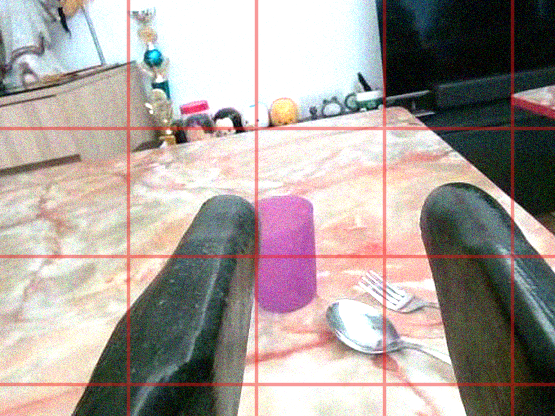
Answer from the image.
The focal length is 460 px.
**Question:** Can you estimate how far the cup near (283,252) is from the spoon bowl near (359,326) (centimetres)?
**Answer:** It comes to 8.0 centimeters.

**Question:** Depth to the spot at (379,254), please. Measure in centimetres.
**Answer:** The spot at (379,254) sits about 44.3 centimeters away.

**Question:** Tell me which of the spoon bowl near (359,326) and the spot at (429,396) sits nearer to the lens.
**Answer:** That would be the spot at (429,396).

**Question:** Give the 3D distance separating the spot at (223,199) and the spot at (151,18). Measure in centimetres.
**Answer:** approx 164.7 centimeters

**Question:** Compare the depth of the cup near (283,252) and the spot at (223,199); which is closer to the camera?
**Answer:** Looks like the spot at (223,199).

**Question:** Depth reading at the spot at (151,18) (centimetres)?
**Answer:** That's 155.9 centimeters.

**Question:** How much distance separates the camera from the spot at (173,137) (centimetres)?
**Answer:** 161.9 centimeters, roughly.

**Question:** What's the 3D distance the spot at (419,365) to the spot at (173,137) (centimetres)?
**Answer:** It comes to 143.9 centimeters.

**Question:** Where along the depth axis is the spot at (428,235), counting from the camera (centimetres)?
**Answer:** Roughly 10.5 centimeters.

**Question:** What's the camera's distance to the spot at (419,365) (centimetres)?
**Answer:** Approximately 30.5 centimeters.

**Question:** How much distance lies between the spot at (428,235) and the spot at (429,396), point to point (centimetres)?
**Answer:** Just about 21.7 centimeters.

